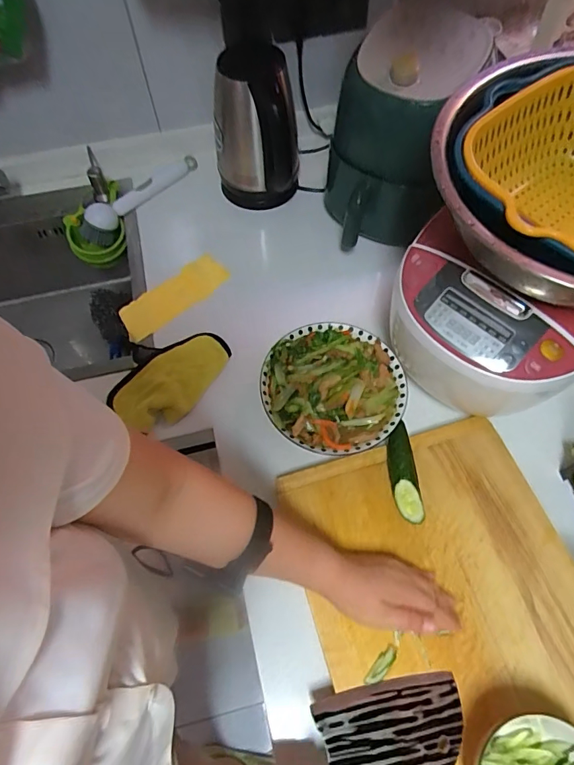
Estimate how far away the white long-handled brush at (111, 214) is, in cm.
87.1
